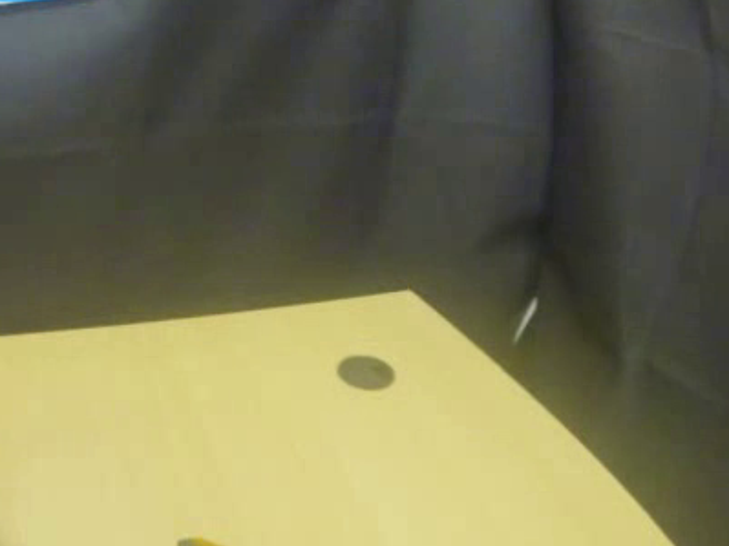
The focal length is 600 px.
> How far away does point (145, 218) sit from the point where this was shot?
about 58.3 cm
> camera to point (4, 141) distance pls
about 48.6 cm
> Could you estimate how far point (466, 252) is from the camera?
about 77.2 cm
> Give me the depth of point (179, 254).
about 61.6 cm
> Which is nearer in depth, point (97, 493) or point (559, 167)?
point (97, 493)
